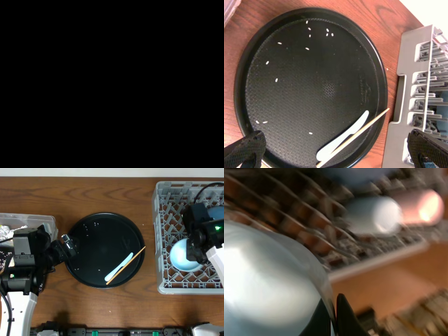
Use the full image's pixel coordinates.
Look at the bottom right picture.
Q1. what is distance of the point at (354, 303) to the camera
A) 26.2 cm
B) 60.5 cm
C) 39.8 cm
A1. C) 39.8 cm

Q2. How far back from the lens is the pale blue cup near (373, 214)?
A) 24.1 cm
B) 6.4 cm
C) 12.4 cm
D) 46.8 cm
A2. A) 24.1 cm

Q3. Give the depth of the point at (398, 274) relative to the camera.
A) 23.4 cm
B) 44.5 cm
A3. B) 44.5 cm

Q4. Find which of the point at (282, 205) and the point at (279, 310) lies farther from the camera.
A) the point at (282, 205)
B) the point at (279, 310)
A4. A) the point at (282, 205)

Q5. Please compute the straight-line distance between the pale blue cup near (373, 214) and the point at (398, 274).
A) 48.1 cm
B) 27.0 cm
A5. B) 27.0 cm

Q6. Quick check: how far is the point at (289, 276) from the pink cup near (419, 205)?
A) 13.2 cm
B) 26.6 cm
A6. B) 26.6 cm

